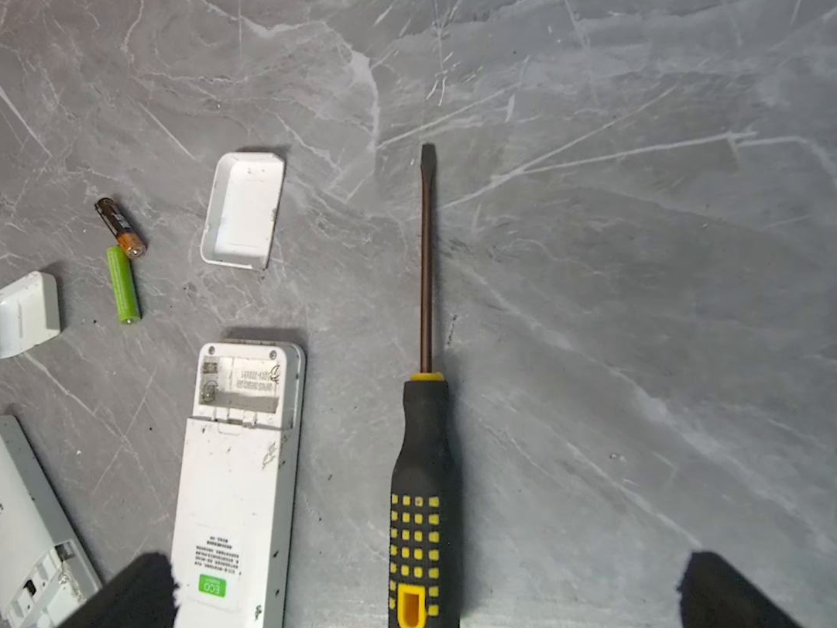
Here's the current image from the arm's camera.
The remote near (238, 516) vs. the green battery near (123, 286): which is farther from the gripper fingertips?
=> the green battery
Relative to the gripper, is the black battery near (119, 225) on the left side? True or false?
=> true
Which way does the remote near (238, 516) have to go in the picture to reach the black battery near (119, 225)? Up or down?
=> up
